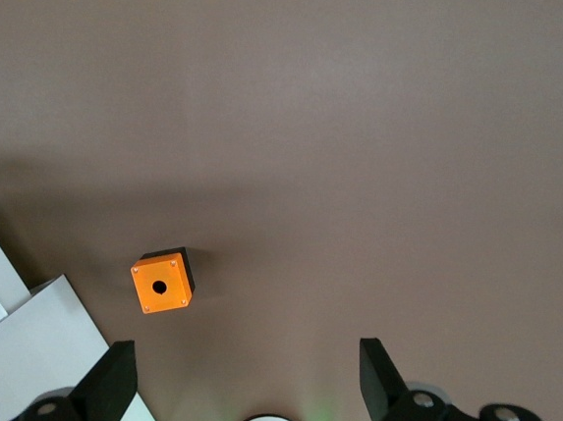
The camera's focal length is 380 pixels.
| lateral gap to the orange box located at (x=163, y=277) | left: 15.1 cm |
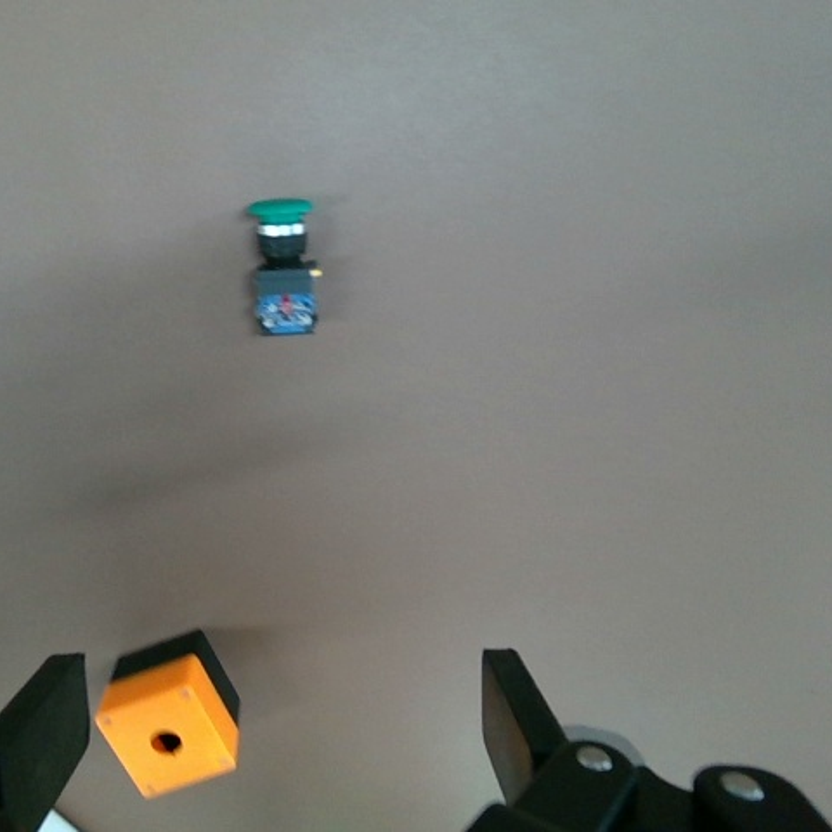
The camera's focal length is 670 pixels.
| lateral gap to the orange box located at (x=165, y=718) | left: 9.9 cm |
